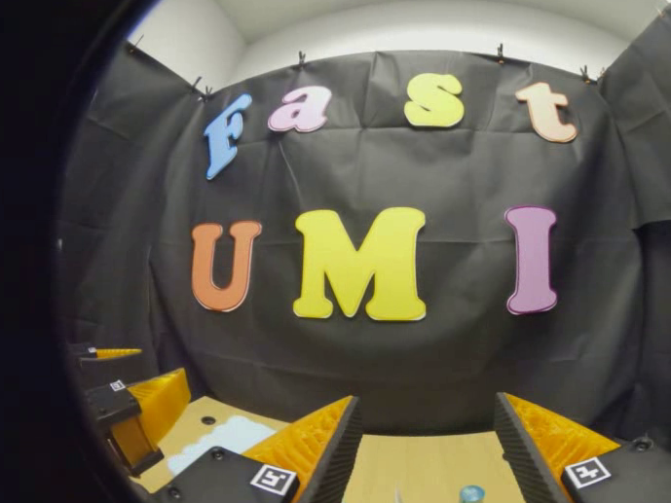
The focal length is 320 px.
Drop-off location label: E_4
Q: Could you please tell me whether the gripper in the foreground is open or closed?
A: It's open.
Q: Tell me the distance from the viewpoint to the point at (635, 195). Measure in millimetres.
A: 638mm.
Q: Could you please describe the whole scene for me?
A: A black cloth hangs as a backdrop, with large colourful letters on it spelling "Fast UMI". In the foreground, a gripper with orange and black fingers and square black-and-white markers reaches over a light wooden surface. Part of another similar gripper is visible at the left, near something pale blue or white on the surface.
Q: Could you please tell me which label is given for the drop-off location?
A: The drop-off location is labelled E_4.
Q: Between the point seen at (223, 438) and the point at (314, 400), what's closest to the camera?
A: The point seen at (223, 438).
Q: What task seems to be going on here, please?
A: Unclear; grippers are held over a table.
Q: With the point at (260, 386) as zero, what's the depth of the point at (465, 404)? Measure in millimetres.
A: -152mm.
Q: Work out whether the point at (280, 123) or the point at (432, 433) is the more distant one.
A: The point at (280, 123).
